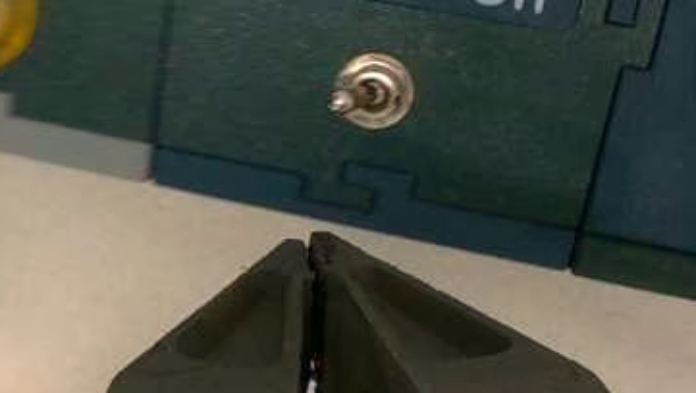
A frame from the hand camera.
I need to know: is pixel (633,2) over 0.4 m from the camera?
Nope.
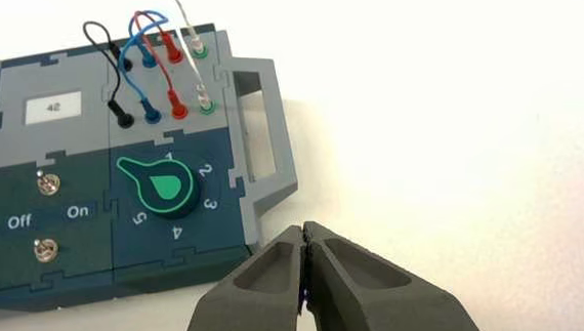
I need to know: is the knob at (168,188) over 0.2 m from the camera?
Yep.
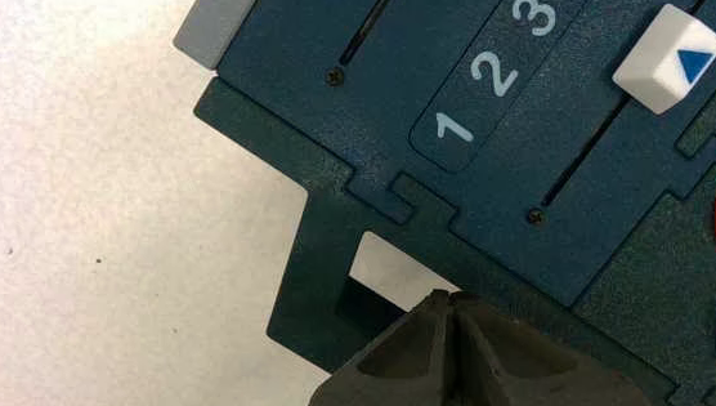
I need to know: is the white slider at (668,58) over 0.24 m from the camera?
Nope.
